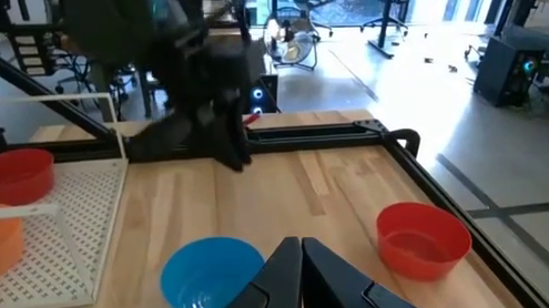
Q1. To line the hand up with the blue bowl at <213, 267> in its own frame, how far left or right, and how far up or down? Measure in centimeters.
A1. In gripper coordinates, pointing the fingers straight at the blue bowl at <213, 267> calls for a shift of 8.6 centimeters to the left and 18.6 centimeters down.

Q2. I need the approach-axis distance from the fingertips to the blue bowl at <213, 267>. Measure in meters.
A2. Moving straight along its axis, the tool tip reaches the level of the blue bowl at <213, 267> after 0.291 meters.

